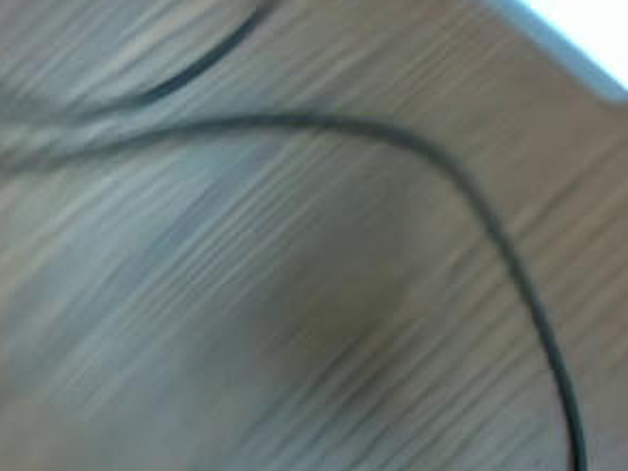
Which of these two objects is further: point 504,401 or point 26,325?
point 504,401

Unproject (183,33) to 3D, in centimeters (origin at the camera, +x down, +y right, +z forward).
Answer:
(-8.6, -5.6, 30.0)

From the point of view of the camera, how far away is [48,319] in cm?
29.2

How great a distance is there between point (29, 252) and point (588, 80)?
0.252 metres

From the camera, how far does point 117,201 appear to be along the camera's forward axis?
296mm

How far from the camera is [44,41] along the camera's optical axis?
0.293m

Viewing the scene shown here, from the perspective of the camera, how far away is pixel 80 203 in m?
0.294

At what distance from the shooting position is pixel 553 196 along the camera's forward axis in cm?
32.0

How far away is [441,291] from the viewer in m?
0.314

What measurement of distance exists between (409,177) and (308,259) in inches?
2.23

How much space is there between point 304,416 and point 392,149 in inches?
4.85

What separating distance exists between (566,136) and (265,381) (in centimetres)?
17.0

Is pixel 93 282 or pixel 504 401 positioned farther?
pixel 504 401

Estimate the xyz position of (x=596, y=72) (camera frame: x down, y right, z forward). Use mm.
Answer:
(-67, 116, 305)

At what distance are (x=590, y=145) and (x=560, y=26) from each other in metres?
0.055

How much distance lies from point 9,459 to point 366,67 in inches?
9.10

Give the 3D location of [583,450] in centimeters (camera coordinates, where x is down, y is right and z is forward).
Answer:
(9.8, 12.2, 32.1)

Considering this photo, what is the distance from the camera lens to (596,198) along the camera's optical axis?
1.057 feet

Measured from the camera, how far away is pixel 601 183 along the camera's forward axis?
1.058 ft

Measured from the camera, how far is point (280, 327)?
30.5 cm
